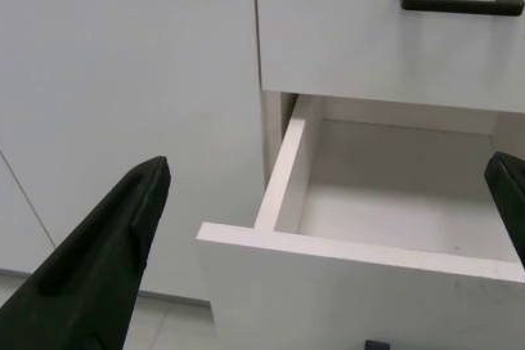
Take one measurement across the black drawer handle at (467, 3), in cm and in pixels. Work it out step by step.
Physical span ≈ 10.0 cm
Endpoints: (400, 0), (522, 6)
Span in the image = √((522 - 400)² + (6 - 0)²) = 122 px
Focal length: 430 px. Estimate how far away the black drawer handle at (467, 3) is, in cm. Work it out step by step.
Distance = focal length × physical span / span in the image = 430 × 10.0 / 122 = 35.2 cm
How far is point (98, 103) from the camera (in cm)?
50.0
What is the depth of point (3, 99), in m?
0.520
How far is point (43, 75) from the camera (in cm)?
48.8
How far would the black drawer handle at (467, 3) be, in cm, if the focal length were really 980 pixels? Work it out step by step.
Distance = focal length × physical span / span in the image = 980 × 10.0 / 122 = 80.3 cm
